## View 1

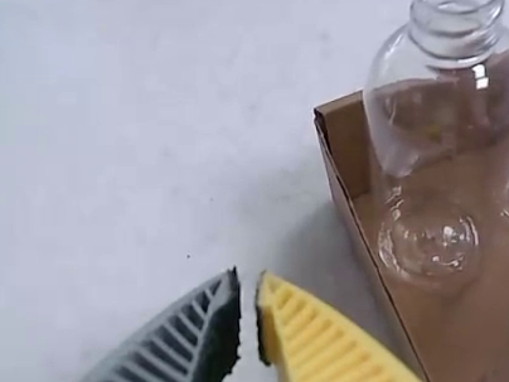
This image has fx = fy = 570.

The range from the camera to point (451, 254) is 24 centimeters.
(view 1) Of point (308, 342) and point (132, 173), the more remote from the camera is point (132, 173).
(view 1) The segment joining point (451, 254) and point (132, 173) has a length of 17 centimeters.
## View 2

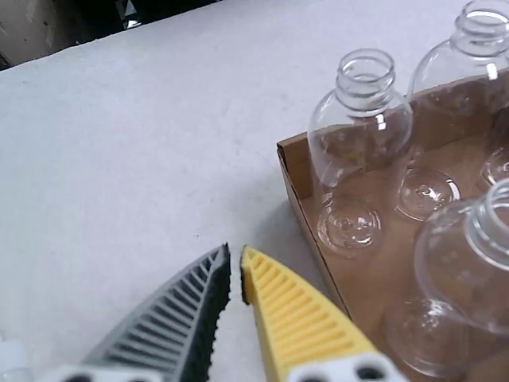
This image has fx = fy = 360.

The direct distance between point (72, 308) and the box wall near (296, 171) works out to 16 centimeters.
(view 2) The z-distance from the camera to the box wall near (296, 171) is 21 centimeters.
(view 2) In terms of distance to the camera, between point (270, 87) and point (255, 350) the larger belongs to point (270, 87).
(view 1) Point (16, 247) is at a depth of 30 centimeters.
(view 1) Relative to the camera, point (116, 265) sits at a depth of 28 centimeters.
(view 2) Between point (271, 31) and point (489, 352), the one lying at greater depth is point (271, 31).
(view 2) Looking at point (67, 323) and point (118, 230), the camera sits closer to point (67, 323).
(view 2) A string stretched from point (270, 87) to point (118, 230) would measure 17 centimeters.
